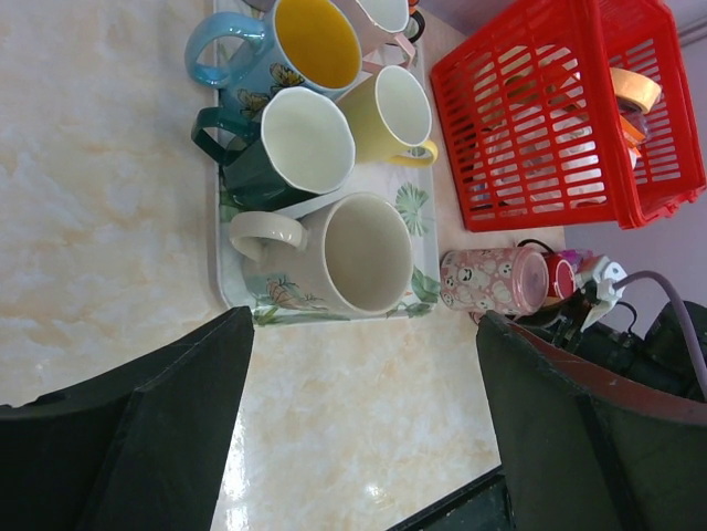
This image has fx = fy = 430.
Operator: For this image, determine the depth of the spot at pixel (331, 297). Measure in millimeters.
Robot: 303 mm
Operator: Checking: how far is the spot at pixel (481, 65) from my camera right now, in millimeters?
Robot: 571 mm
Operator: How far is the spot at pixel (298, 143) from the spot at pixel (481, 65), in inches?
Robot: 13.6 in
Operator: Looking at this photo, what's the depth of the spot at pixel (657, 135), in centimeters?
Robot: 77.4 cm
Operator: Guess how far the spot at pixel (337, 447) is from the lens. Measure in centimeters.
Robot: 45.4 cm
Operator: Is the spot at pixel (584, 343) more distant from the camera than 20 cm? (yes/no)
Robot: Yes
